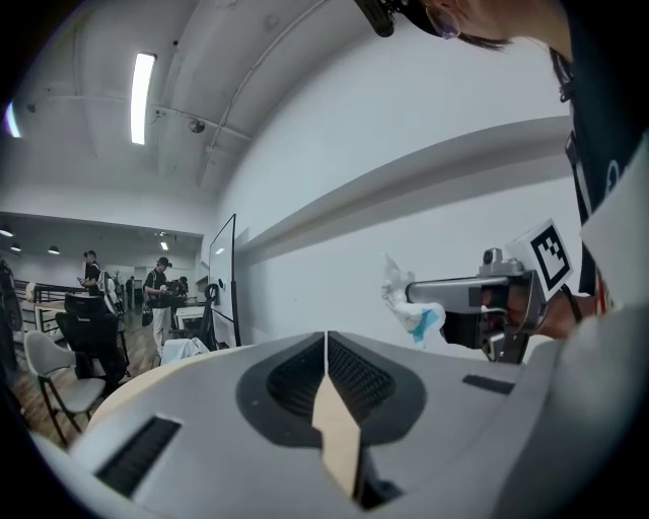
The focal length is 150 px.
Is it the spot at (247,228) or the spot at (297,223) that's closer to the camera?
spot at (297,223)
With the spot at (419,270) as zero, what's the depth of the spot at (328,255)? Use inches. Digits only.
12.7
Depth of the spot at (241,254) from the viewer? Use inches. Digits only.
68.4
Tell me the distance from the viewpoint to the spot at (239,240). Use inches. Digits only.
56.5
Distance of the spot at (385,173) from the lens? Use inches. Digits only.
21.2
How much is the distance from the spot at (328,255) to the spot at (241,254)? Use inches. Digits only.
53.6
